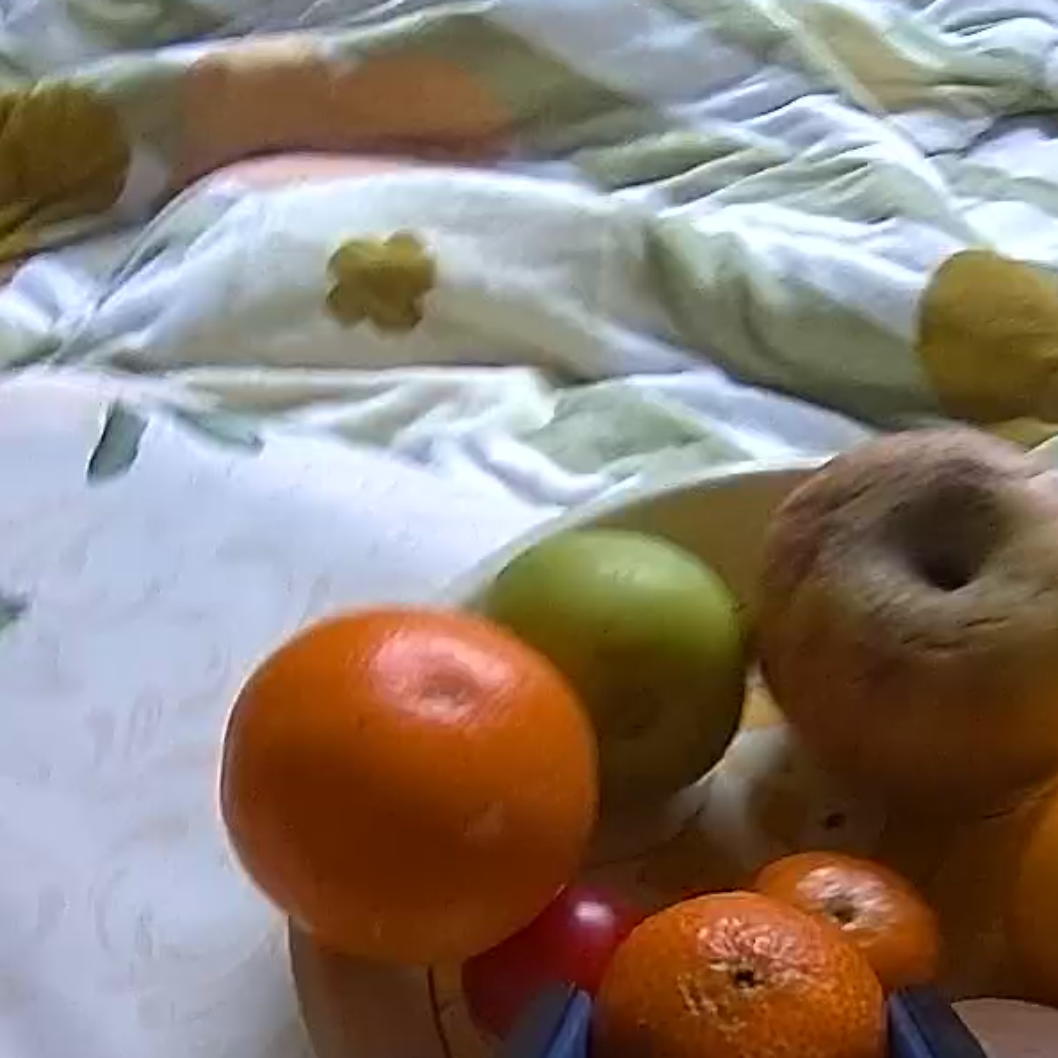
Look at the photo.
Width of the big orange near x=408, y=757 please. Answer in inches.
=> 2.3in
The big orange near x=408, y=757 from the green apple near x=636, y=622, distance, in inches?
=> 2.4in
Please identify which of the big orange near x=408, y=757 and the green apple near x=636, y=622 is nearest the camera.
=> The big orange
